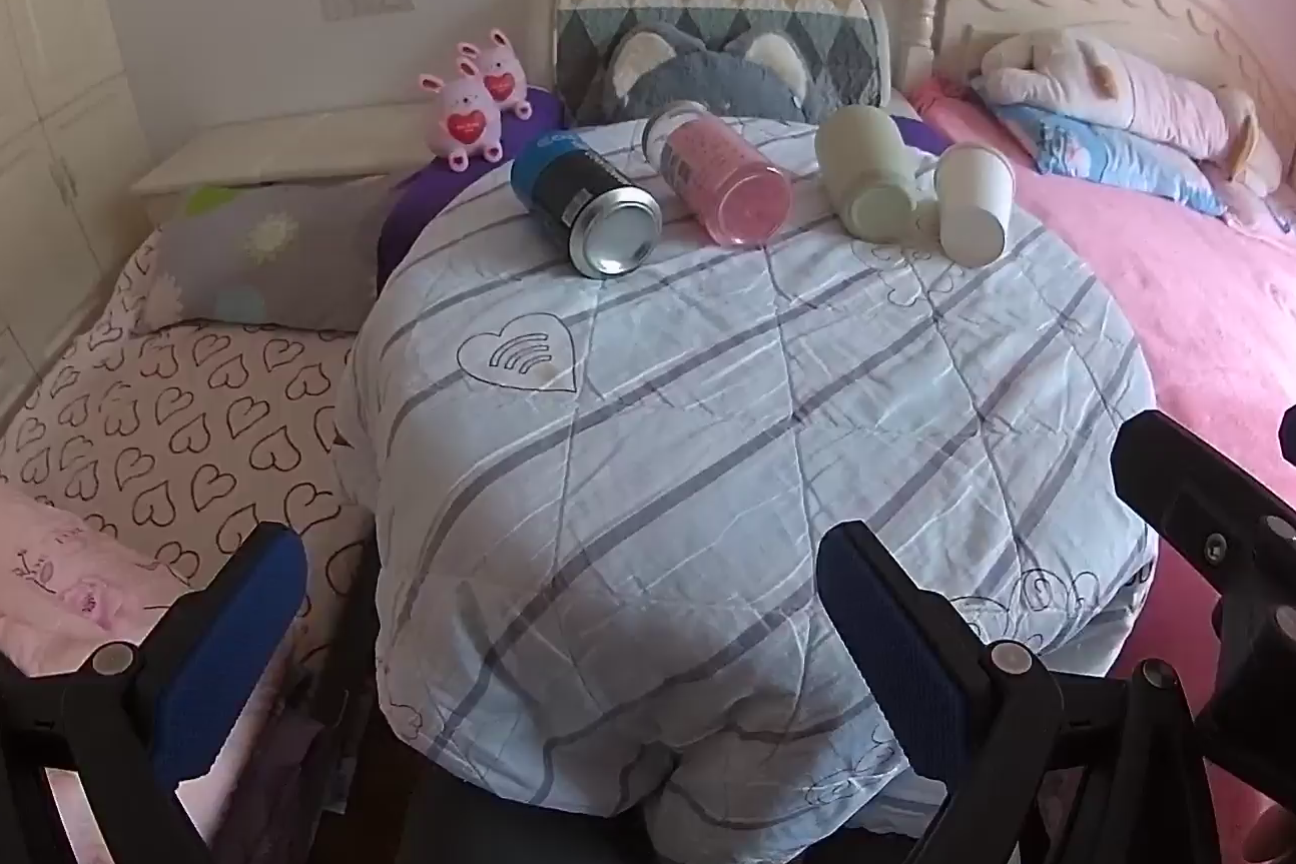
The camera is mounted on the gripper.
Operator: In OpenGL-style texture coordinates with v = 0 at the bottom of the image, which has the smaller v, the grey plush cat @ (757,76) or the blue-and-black metal can @ (590,207)?
Robot: The blue-and-black metal can
Operator: Printing this photo line by line beginning at the top, would the grey plush cat @ (757,76) start printing later than the blue-and-black metal can @ (590,207)?
Robot: No
